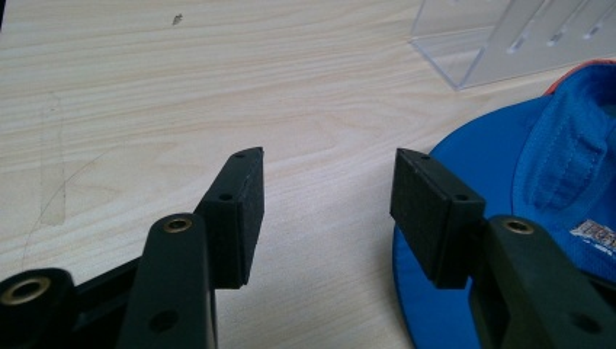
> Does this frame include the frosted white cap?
no
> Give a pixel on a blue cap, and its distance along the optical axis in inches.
(552,167), 6.0 inches
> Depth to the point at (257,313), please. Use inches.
5.0
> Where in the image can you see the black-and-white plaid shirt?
can't see any black-and-white plaid shirt
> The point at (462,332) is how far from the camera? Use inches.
4.9
